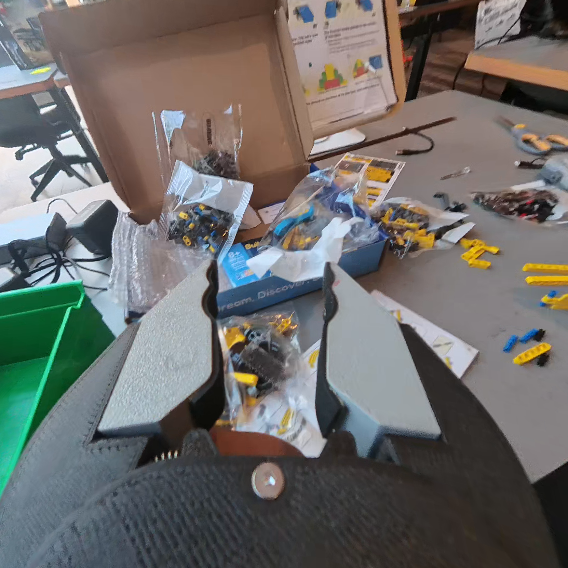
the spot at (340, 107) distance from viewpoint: 0.555 meters
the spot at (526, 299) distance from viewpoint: 0.343 meters
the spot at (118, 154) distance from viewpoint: 0.416 meters
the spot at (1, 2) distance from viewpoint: 1.298 meters
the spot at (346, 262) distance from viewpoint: 0.348 meters
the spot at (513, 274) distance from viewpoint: 0.371 meters
